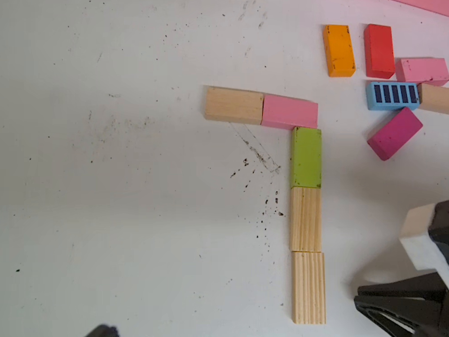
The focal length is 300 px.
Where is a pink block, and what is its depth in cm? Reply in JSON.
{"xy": [389, 139], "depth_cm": 32.7}
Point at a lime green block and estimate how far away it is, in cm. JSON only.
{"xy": [305, 135], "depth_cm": 31.3}
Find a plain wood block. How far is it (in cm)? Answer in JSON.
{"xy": [305, 220], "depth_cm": 29.3}
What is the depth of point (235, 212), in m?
0.298
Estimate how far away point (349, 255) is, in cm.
30.5
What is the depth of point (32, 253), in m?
0.265
